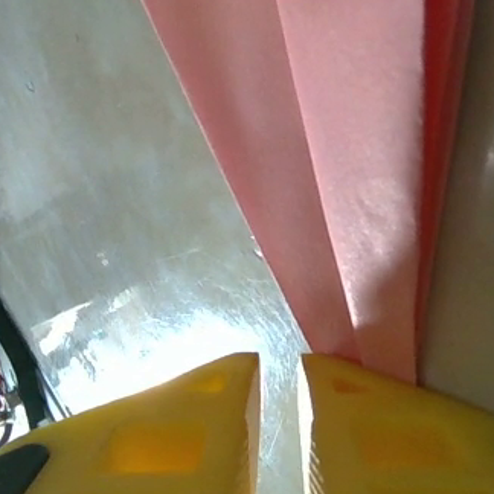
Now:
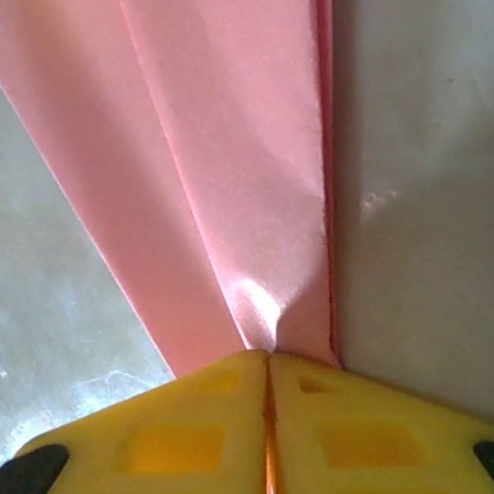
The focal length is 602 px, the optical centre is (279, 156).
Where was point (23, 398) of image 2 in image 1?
[109, 272]
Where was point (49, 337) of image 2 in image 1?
[132, 209]
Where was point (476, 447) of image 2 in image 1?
on the gripper
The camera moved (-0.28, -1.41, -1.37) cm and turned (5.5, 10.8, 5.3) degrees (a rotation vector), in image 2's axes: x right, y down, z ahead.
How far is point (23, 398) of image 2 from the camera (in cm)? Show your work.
In image 1: (109, 272)
Lens distortion: small
Without the rotation = (109, 272) rotated by (-5.5, -10.8, -5.3) degrees = (-12, 367)
Shift in x = -12 - 23 = -35 px
Pixels from centre = -12 - 279 = -291 px
Depth = (focal length * move right - pixels from centre * move ahead) / shift = (602 * (-0.28) - (-291) * (-1.37)) / (-35) = (-168.56 - 398.67) / (-35) = -567.23 / (-35) = 16.2 cm
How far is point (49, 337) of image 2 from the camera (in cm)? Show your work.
In image 1: (132, 209)
Lens distortion: small
Without the rotation = (132, 209) rotated by (-5.5, -10.8, -5.3) degrees = (10, 294)
Shift in y = 294 - 337 = -43 px
Pixels from centre = 294 - 156 = 138 px
Depth = (focal length * move down - pixels from centre * move ahead) / shift = (602 * (-1.41) - 138 * (-1.37)) / (-43) = (-848.82 - (-189.06)) / (-43) = -659.76 / (-43) = 15.3 cm
